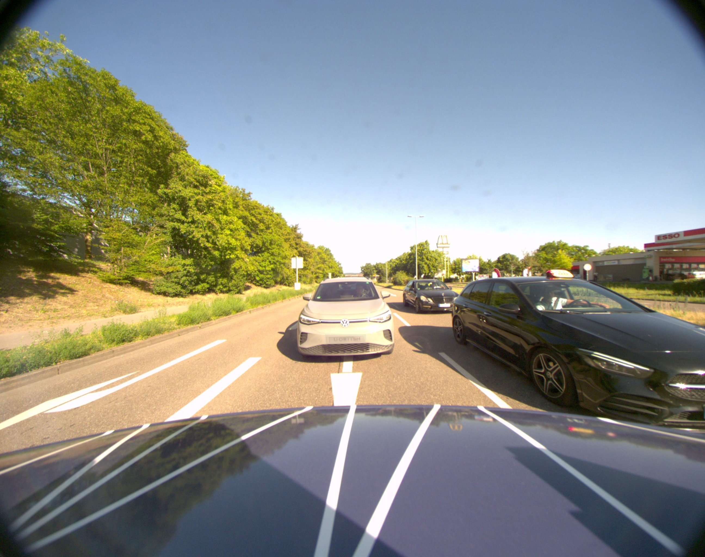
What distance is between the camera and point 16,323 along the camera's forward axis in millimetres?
7645

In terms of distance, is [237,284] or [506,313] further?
[237,284]

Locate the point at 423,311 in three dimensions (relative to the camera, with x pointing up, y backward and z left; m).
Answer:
(-1.25, -10.43, -2.94)

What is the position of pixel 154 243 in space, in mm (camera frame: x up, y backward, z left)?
(2550, -16579, 13348)

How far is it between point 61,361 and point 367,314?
5.82 metres

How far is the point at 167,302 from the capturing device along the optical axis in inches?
541

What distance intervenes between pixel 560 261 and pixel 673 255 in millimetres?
18469

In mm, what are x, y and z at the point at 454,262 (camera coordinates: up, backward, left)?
(5861, -78889, -32187)

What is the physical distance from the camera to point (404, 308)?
45.1ft

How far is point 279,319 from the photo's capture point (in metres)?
10.9

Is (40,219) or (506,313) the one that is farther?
(40,219)

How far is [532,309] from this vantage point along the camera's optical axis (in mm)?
4669

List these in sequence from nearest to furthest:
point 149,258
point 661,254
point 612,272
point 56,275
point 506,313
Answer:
point 506,313 < point 56,275 < point 149,258 < point 661,254 < point 612,272

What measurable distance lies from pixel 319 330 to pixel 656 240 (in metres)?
43.3

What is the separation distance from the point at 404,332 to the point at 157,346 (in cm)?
698

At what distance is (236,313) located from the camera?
11403mm

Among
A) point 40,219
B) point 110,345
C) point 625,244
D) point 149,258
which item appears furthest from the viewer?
point 625,244

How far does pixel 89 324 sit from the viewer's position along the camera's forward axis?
28.8 feet

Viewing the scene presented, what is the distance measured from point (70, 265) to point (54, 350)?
448 inches

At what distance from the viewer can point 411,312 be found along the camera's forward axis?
1201 cm

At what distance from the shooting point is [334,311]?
16.6ft

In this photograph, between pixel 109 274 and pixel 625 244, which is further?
pixel 625 244

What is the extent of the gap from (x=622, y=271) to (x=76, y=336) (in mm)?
58935
